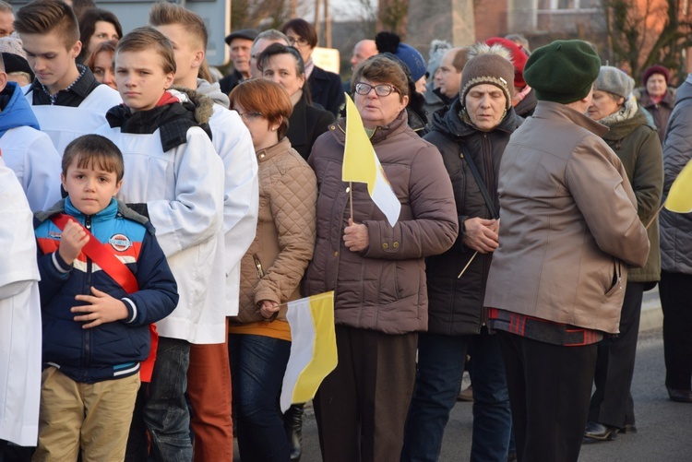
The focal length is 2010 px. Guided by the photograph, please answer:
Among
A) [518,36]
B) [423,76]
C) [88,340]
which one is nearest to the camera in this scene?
[88,340]

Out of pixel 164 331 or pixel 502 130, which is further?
pixel 502 130

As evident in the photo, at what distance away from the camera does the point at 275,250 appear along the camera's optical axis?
9231 mm

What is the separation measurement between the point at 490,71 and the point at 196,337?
2.37m

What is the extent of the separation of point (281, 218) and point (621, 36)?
38345 millimetres

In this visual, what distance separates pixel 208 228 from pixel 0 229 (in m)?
1.25

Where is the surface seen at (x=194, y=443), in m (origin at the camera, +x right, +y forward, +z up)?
(-0.67, 8.90, -0.94)

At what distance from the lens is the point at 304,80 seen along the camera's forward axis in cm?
1156

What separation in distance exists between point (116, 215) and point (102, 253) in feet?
0.72

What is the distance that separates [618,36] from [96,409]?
4014cm

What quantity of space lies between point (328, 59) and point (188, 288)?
61.1 ft

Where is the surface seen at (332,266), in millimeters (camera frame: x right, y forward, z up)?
(-59, 8910, -160)

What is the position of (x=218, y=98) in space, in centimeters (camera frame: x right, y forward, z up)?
(-62, 971, 64)

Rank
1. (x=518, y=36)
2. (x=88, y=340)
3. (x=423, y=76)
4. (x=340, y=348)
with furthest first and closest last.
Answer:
(x=518, y=36)
(x=423, y=76)
(x=340, y=348)
(x=88, y=340)

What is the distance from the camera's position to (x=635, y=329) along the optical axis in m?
12.0

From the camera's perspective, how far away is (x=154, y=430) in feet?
26.5

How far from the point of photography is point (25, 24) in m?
8.56

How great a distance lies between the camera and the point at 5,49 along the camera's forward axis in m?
10.8

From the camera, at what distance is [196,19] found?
9.44m

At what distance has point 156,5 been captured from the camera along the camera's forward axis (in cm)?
930

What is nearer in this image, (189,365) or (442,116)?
(189,365)

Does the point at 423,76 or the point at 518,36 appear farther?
the point at 518,36

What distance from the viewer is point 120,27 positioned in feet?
39.6
